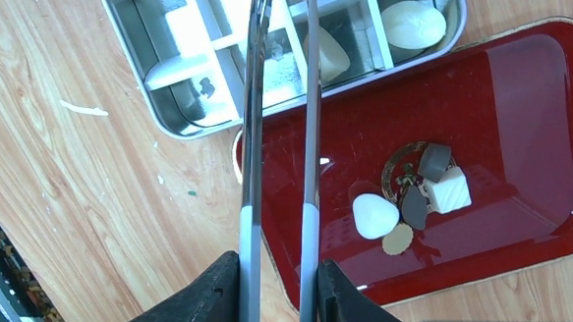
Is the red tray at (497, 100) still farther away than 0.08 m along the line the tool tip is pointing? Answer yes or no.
yes
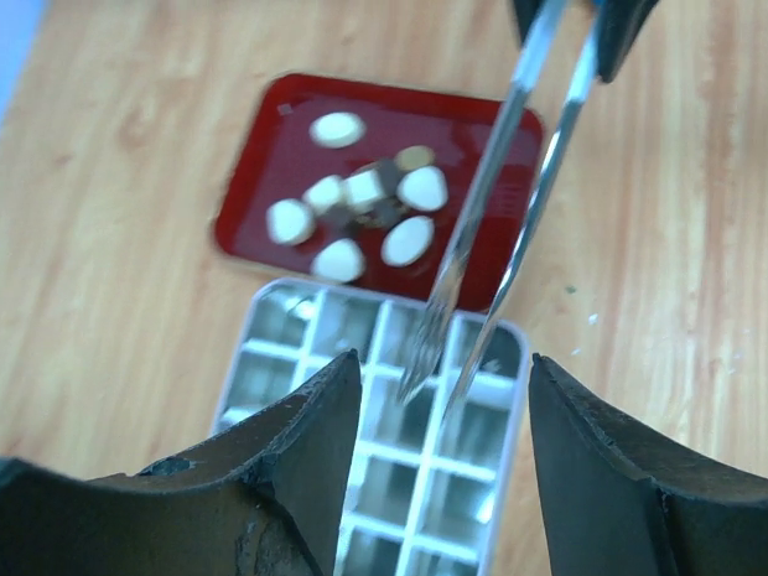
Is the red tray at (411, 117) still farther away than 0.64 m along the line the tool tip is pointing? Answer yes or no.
no
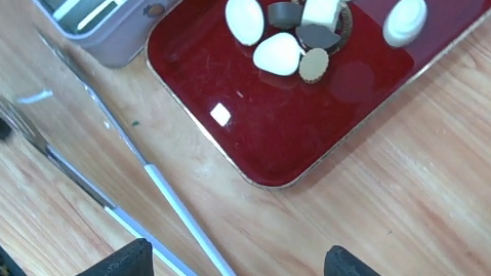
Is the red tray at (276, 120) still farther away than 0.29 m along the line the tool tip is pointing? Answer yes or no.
no
